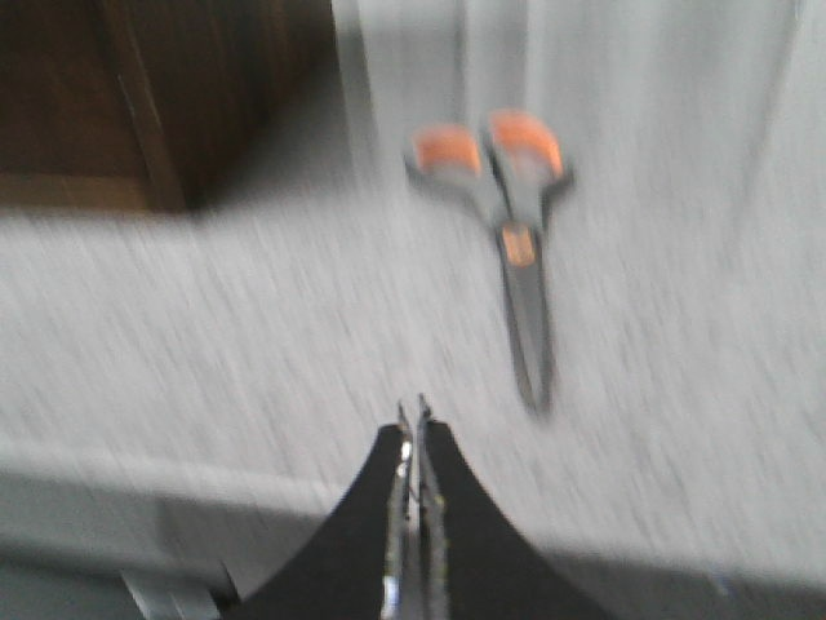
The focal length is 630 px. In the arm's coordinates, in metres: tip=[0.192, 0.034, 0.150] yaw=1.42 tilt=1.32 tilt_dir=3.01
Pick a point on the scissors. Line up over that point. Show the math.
Scissors: pixel (509, 184)
Where the gripper would land: (436, 610)
Gap right in the image ~ 0.041 m
Gap up in the image ~ 0.187 m
Image right, in the arm's axes = (cos(yaw), sin(yaw)) = (cos(1.42), sin(1.42)) = (0.150, 0.989)
Image up, in the arm's axes = (-sin(yaw), cos(yaw)) = (-0.989, 0.150)
Move = gap right * image right + gap up * image up = 0.041 * (0.150, 0.989) + 0.187 * (-0.989, 0.150) = (-0.179, 0.069) m
Goal = tip + move = (0.192, 0.034) + (-0.179, 0.069) = (0.013, 0.103) m
Distance to move = sqrt((-0.179)**2 + 0.069**2) = 0.192 m
Lined up already (within 0.02 m)? 0.192 >= 0.02, so no
